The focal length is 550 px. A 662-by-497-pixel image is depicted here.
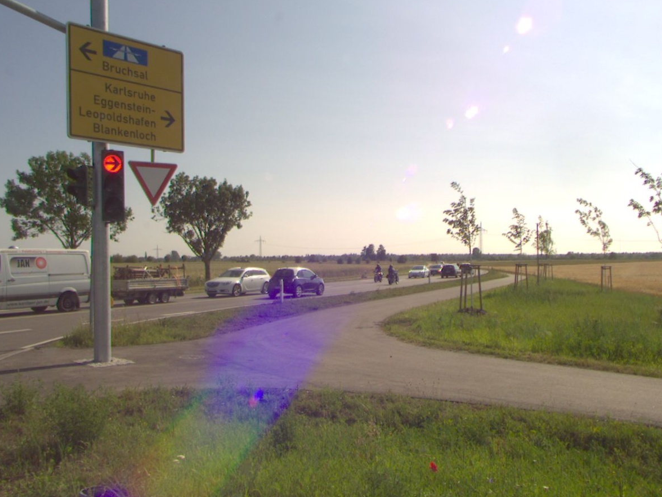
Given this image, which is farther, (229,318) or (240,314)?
(240,314)

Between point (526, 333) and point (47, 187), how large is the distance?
32821 mm

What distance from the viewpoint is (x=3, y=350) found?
1021 cm

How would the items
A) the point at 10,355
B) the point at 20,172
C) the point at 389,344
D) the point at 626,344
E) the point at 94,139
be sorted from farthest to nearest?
the point at 20,172, the point at 389,344, the point at 626,344, the point at 10,355, the point at 94,139

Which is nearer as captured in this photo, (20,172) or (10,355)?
(10,355)

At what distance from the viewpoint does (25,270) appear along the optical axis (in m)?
19.1

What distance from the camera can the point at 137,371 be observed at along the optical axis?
8.69 meters

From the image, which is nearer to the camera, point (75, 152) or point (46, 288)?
point (46, 288)

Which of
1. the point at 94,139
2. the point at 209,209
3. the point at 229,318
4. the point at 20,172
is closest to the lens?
the point at 94,139

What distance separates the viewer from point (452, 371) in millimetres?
9488

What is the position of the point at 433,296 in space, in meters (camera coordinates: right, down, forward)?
(5.77, 2.59, 31.11)

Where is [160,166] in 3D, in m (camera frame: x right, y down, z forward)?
(-3.00, -1.38, 9.77)

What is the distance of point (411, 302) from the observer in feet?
87.1

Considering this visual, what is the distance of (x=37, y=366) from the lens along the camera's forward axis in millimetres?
8549

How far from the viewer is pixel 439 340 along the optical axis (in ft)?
43.9

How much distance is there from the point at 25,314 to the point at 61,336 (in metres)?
7.95

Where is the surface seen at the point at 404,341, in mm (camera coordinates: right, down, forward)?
(1797, 2191, 13466)

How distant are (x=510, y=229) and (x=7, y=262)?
25964 millimetres

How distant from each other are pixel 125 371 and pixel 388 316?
12427 millimetres

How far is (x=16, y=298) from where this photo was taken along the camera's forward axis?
18.8 m

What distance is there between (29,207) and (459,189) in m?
30.3

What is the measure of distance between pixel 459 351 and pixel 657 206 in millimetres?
14014

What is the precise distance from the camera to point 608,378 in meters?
9.16
